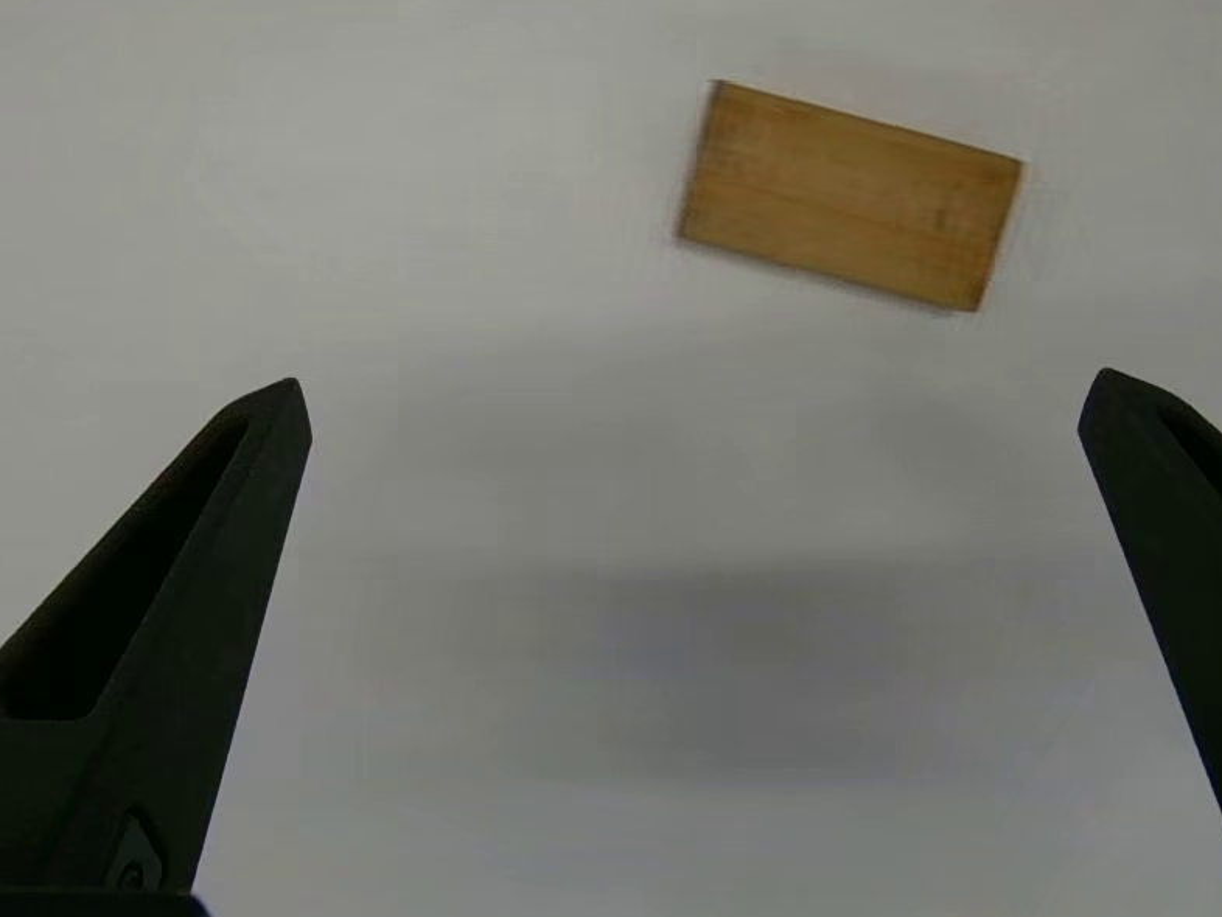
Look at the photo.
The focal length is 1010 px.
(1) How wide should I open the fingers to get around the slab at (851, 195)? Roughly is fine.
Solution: Roughly 3 cm.
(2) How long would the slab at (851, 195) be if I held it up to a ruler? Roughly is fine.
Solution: Roughly 7 cm.
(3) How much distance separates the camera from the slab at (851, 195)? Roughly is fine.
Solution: Roughly 21 cm.
